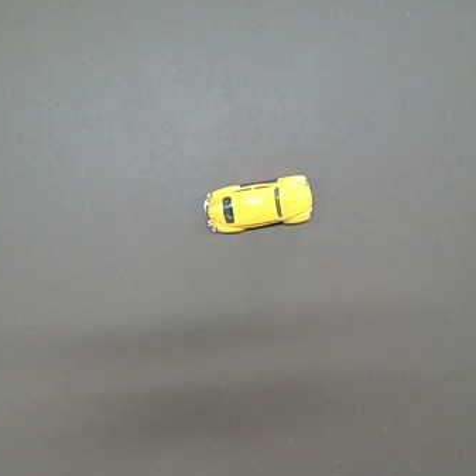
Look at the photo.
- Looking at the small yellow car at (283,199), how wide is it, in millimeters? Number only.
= 46
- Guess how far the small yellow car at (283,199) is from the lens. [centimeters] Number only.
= 54.9
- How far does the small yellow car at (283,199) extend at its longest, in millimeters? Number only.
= 108
